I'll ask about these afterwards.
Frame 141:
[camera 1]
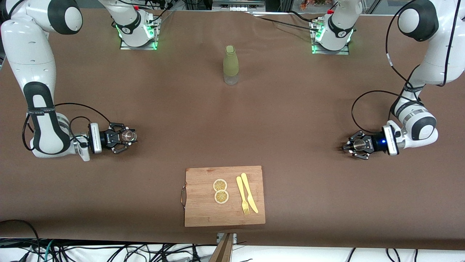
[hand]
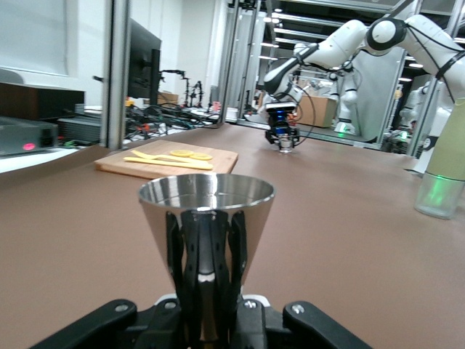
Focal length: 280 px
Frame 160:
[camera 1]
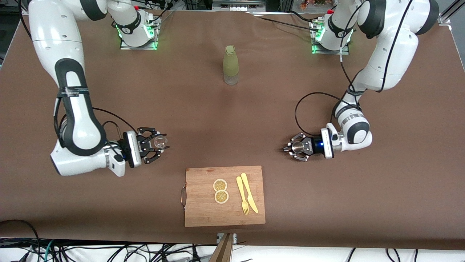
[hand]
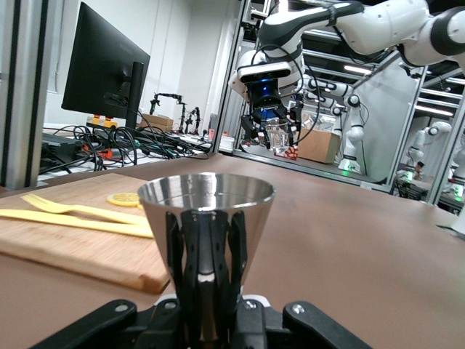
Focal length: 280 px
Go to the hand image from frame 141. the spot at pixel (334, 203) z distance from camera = 547 millimetres
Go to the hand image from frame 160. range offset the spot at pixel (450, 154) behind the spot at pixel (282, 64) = 801 millimetres
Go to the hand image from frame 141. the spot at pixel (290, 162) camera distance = 905 millimetres
